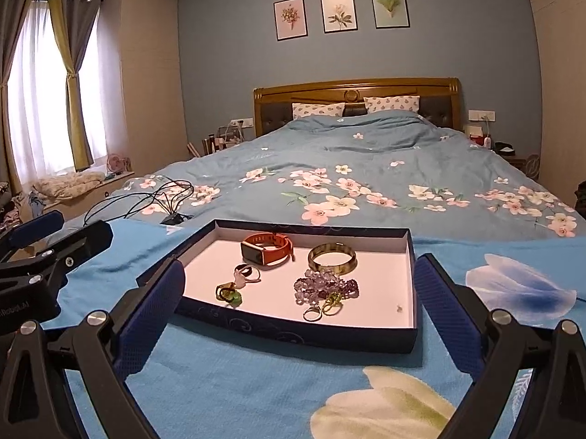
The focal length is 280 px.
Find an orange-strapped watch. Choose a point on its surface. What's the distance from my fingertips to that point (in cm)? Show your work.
Where the fingertips would meet: pixel (300, 259), depth ≈ 12.9 cm
Orange-strapped watch: pixel (256, 253), depth ≈ 35.4 cm
Forward = object depth - fingertip depth = 35.4 - 12.9 = 22.5 cm
Right of the fingertips ≈ -5.4 cm
Down from the fingertips ≈ 5.7 cm
Straight-line distance = √(forward² + right² + down²) = √(22.5² + (-5.4)² + 5.7²) = 23.8 cm
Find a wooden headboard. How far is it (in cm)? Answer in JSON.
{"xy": [440, 104], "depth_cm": 196.8}
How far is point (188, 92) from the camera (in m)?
2.839
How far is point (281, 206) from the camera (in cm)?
67.1
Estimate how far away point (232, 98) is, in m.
2.688
